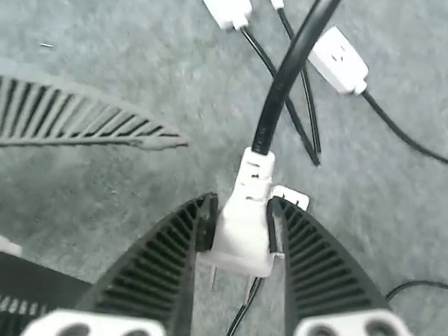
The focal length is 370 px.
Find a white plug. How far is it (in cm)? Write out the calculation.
Position in the image: (334, 57)
Opposite edges: (324, 78), (356, 51)
Size in pixels = √((356 - 324)² + (78 - 51)²) = 42 px
Actual size ≈ 3.5 cm
Distance from the camera = focal length × actual size / size in pixels = 370 × 3.5 / 42 = 30.8 cm
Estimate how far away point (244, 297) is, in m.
0.282
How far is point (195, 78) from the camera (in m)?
0.300
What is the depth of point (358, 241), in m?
0.306
